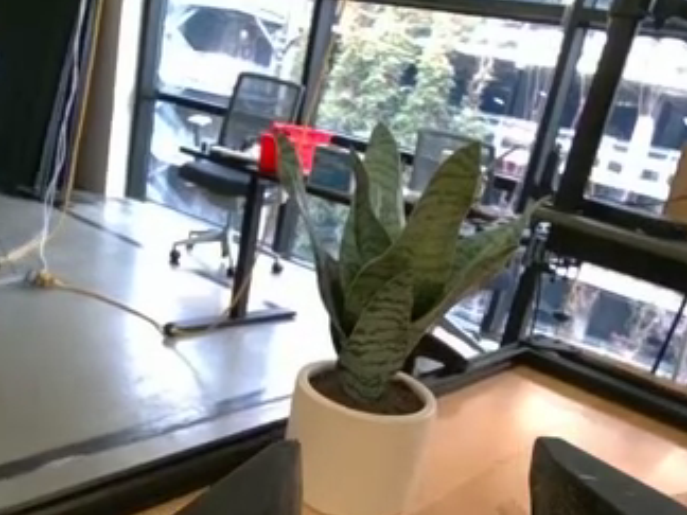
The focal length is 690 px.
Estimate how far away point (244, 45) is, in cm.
424.8
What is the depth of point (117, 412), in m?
2.249
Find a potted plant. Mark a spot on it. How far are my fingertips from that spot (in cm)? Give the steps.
Where the fingertips would meet: pixel (415, 476), depth ≈ 11.0 cm
Potted plant: pixel (403, 268), depth ≈ 40.9 cm
Ahead = object depth - fingertip depth = 40.9 - 11.0 = 29.9 cm
Right of the fingertips ≈ 2.1 cm
Down from the fingertips ≈ -7.2 cm
Straight-line distance = √(ahead² + right² + down²) = √(29.9² + 2.1² + (-7.2)²) = 30.8 cm
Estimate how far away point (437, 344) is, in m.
0.725
